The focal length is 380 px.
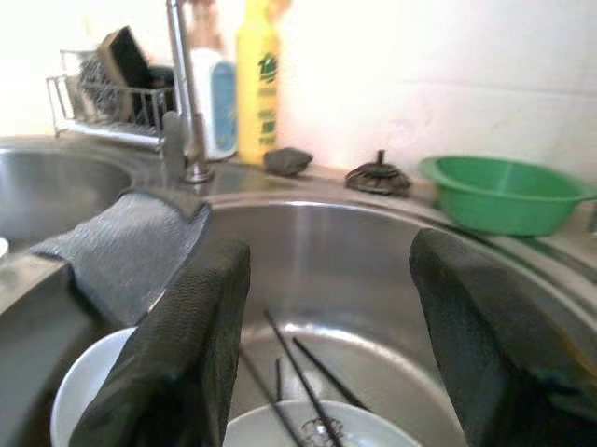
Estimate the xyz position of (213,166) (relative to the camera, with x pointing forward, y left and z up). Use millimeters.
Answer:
(477, 107, 64)

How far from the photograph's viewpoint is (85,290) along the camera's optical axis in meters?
0.29

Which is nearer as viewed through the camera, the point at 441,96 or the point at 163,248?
the point at 163,248

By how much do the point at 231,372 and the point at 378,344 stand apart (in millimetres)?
355

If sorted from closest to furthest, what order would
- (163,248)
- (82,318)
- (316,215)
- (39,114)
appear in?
1. (82,318)
2. (163,248)
3. (316,215)
4. (39,114)

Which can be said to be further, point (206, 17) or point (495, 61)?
point (206, 17)

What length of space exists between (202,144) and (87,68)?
22.0cm

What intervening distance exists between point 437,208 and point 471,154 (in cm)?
8.7

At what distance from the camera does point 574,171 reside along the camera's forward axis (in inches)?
15.44

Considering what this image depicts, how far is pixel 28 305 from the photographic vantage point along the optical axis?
0.822 ft

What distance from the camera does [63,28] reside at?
56.0 centimetres

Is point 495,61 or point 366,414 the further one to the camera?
point 495,61

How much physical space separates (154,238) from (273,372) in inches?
7.23

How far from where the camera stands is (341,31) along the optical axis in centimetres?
42.5

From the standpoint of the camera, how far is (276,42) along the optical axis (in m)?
0.44

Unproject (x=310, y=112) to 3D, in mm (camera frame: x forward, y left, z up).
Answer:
(473, -15, 130)

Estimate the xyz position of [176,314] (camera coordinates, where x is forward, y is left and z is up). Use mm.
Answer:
(64, 20, -16)

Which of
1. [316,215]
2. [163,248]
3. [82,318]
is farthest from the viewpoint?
[316,215]

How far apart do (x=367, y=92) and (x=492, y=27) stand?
0.14m

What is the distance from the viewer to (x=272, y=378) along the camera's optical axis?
0.39 meters

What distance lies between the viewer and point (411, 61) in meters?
0.41

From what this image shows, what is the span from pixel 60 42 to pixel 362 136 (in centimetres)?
47.9

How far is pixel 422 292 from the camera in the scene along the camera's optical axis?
3.69 inches
